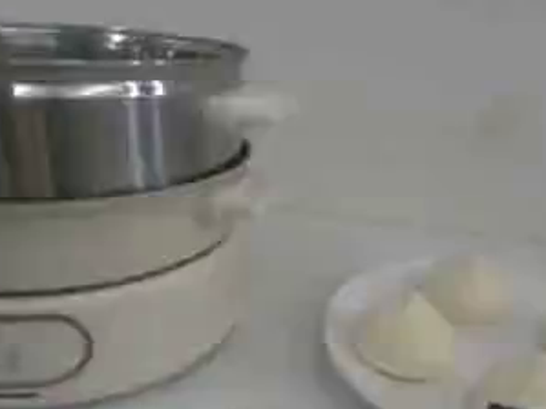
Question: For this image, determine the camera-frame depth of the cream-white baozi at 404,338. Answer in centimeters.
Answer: 46.7cm

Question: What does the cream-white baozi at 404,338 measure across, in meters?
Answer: 0.078m

